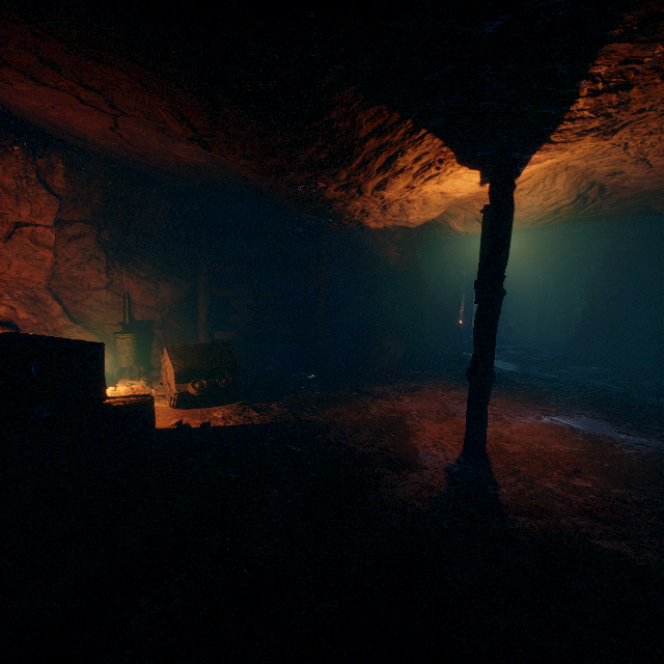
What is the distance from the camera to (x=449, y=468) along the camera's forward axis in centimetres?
521

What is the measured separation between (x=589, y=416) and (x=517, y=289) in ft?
57.3

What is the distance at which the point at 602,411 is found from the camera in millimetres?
7984

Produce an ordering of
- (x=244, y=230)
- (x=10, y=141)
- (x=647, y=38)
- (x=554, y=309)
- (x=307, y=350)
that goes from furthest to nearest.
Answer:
(x=554, y=309) > (x=307, y=350) > (x=244, y=230) > (x=10, y=141) > (x=647, y=38)

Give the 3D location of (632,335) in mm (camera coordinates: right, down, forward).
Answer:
(11775, 142, 13016)

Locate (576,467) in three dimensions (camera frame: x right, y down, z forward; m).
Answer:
(3.97, 2.20, 5.39)

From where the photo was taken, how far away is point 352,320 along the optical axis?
11.9 m

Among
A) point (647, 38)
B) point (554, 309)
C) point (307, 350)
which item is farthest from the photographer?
point (554, 309)

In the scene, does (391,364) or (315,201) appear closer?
(315,201)

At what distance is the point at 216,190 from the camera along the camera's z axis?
8422mm

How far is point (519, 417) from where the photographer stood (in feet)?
24.0

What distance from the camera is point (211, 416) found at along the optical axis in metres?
6.77

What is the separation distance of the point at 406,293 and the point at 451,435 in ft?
26.4

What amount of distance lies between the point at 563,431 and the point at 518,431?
853 millimetres

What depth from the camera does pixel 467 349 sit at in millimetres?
15797

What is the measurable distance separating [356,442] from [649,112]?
606 cm

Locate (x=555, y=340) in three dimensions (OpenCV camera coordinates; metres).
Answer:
(12.55, 0.50, 18.64)

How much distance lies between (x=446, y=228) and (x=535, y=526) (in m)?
8.12

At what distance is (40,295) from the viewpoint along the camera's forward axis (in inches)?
310

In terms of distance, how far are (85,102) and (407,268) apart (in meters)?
9.10

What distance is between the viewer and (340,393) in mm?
8625

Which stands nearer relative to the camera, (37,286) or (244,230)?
(37,286)

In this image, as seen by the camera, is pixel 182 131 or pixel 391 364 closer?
pixel 182 131
